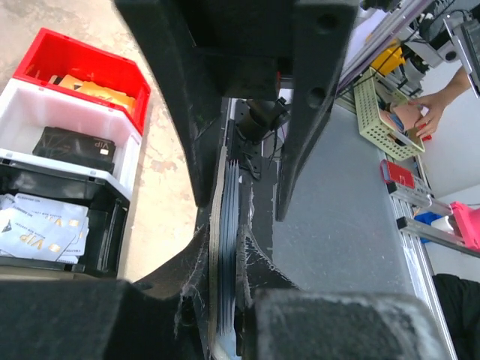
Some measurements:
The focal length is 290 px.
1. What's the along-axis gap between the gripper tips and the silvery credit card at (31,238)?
10.7 centimeters
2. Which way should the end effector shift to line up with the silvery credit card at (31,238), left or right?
Left
